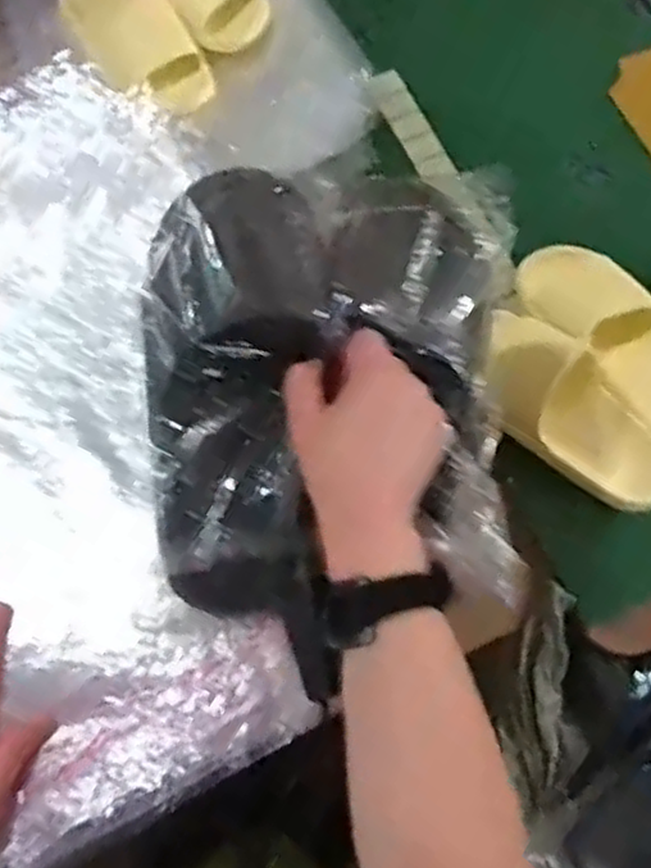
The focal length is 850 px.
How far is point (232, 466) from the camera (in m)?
0.480
